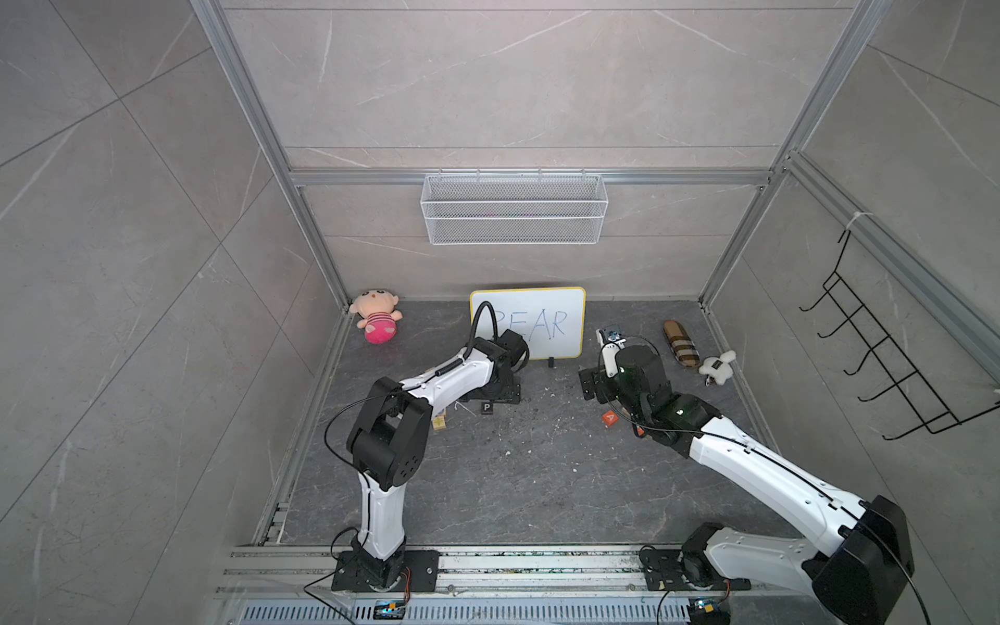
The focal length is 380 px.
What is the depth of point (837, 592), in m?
0.42
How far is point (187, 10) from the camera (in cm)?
67.4
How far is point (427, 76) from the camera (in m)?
0.78
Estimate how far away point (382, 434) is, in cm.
52.9
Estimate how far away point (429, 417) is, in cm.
51.5
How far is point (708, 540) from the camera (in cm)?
65.3
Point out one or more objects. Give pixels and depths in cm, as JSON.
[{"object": "white plush dog toy", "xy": [718, 370], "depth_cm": 102.7}, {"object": "striped brown glasses case", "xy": [682, 347], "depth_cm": 107.9}, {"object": "white wire mesh basket", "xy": [450, 217], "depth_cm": 95.6}, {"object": "black wire hook rack", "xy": [935, 415], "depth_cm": 59.5}, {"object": "pink plush doll", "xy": [376, 309], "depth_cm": 112.0}]
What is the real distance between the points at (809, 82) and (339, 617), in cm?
142.4
